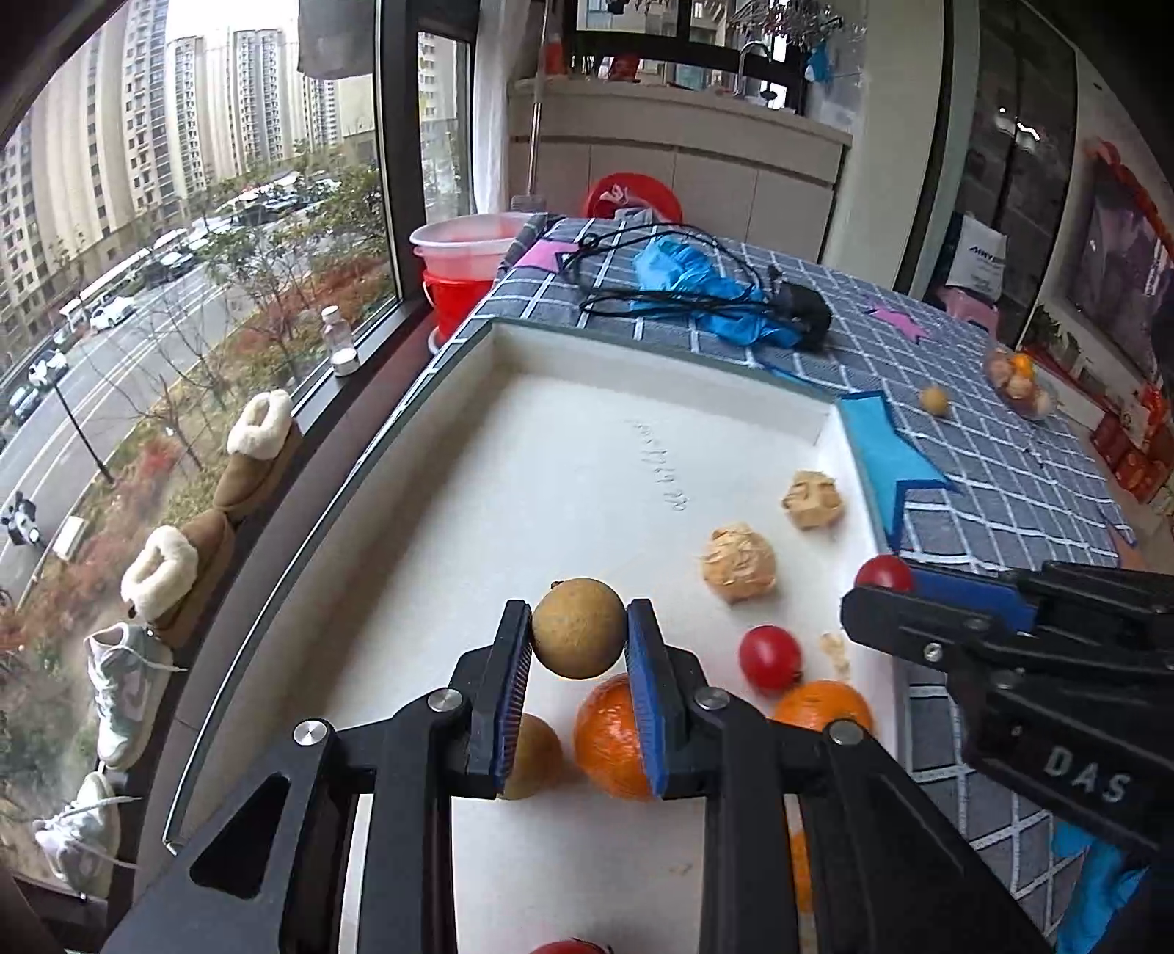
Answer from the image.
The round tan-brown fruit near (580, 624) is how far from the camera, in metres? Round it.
0.11
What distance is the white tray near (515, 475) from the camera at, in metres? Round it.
0.21
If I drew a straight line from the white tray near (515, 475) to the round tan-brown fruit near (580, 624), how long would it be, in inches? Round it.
4
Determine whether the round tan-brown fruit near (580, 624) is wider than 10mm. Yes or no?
yes
